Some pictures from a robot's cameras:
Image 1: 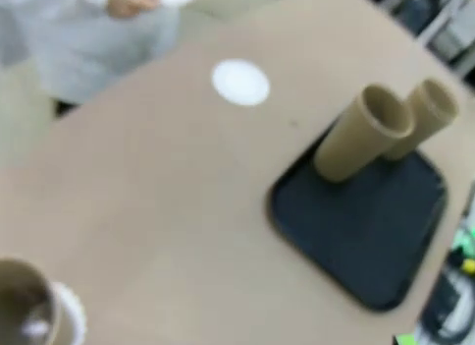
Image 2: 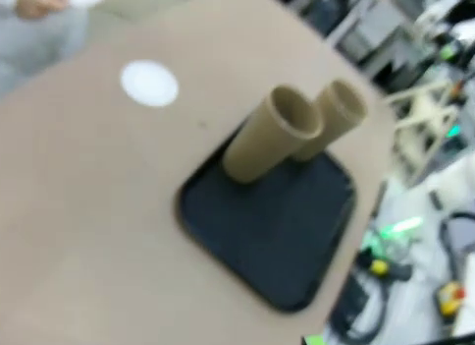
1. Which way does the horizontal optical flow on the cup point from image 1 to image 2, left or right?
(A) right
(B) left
B
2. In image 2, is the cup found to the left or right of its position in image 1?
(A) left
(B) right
A
